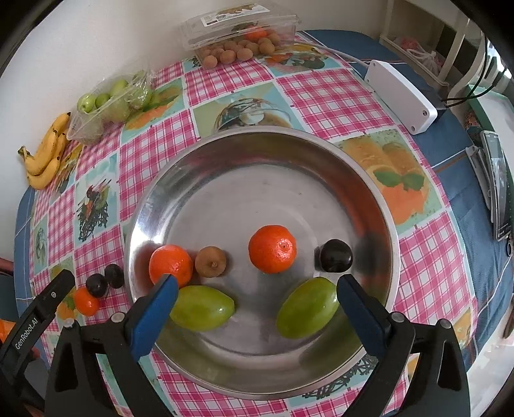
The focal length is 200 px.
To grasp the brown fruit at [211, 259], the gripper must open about 26 mm.
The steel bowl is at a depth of 191 mm.
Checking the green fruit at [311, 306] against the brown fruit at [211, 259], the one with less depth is the green fruit.
